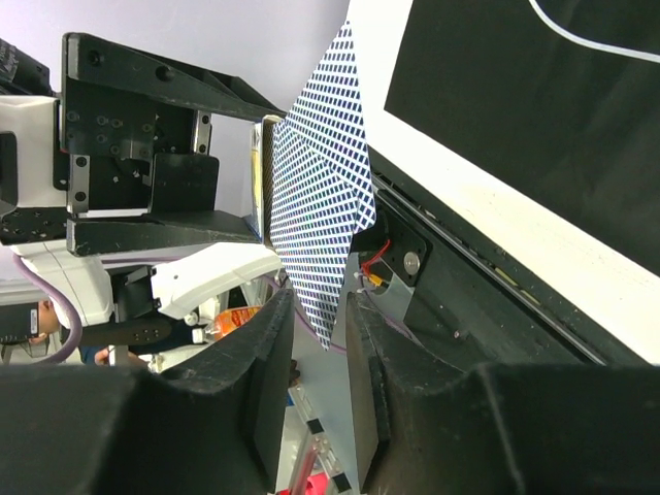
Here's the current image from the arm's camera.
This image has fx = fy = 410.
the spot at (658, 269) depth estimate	0.286m.
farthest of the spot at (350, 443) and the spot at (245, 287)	The spot at (245, 287).
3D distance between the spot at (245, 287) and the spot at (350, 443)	0.594m.
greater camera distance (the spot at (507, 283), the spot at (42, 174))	The spot at (507, 283).
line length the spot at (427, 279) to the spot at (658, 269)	0.248m.
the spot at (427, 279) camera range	0.506m.
